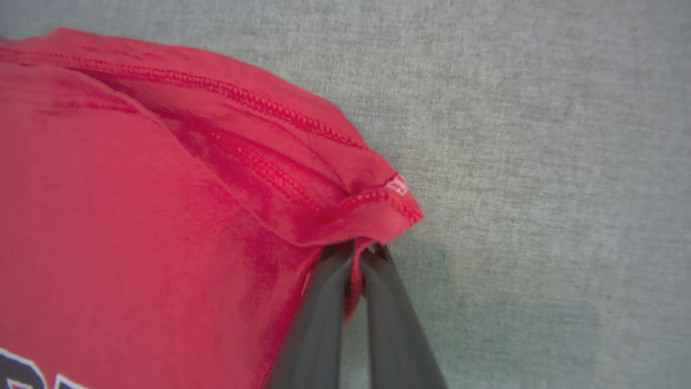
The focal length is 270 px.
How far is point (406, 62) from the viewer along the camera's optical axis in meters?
0.081

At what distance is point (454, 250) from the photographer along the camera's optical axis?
0.085 metres

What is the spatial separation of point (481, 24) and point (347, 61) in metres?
0.042

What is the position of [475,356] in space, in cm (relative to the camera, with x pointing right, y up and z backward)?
(4.5, -5.6, -8.9)

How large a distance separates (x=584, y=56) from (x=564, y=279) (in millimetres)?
70

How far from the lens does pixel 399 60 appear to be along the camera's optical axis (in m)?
0.081

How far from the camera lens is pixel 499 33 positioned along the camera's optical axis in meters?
0.078

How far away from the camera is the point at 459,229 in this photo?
0.084 metres

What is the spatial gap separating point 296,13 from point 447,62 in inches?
1.93

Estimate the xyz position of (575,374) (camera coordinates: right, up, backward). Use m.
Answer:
(0.081, -0.064, -0.088)

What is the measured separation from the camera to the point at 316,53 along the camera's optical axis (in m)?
0.082

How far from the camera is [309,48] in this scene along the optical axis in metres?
0.082

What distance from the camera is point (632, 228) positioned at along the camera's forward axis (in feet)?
0.264

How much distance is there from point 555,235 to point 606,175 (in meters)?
0.024

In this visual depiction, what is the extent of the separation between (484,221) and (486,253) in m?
0.010

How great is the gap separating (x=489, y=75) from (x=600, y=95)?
3.5cm

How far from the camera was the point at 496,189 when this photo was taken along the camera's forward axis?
0.082m

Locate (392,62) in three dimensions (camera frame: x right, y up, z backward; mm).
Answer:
(15, 40, -81)
